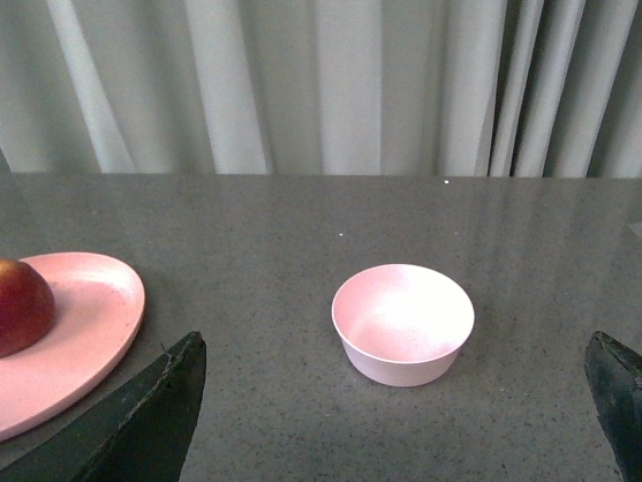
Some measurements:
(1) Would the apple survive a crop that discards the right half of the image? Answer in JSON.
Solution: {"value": "yes"}
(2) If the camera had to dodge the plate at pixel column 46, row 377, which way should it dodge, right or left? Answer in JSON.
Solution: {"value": "right"}
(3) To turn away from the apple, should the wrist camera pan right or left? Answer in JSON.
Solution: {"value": "right"}
